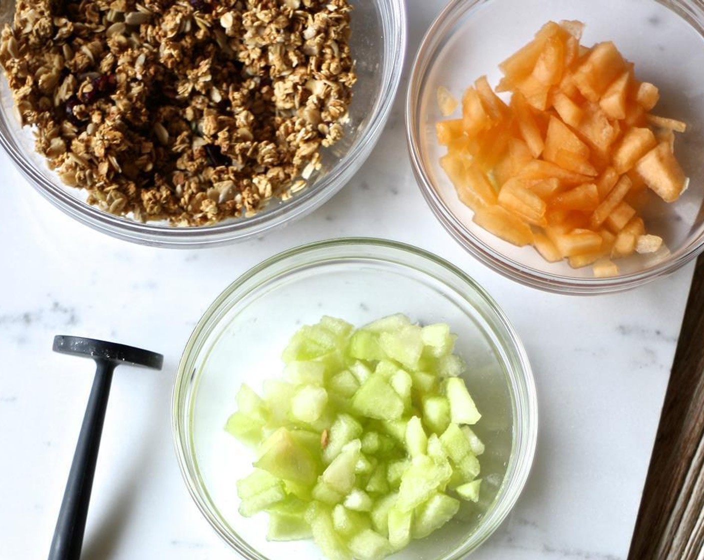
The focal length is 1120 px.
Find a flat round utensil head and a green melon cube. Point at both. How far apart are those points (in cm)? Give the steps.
Flat round utensil head: at (108, 351), depth ≈ 44.0 cm
Green melon cube: at (287, 458), depth ≈ 42.1 cm
Difference in the image plane ≈ 8.2 cm
Depth difference = 44.0 − 42.1 = 1.9 cm
Total distance = √(difference in the image plane² + depth difference²) = √(8.2² + 1.9²) = 8.4 cm
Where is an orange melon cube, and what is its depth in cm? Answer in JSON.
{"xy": [527, 125], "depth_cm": 44.9}
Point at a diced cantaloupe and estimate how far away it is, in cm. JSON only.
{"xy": [662, 172], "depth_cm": 44.6}
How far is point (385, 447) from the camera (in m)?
0.439
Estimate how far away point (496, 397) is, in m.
0.462
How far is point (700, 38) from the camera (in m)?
0.474
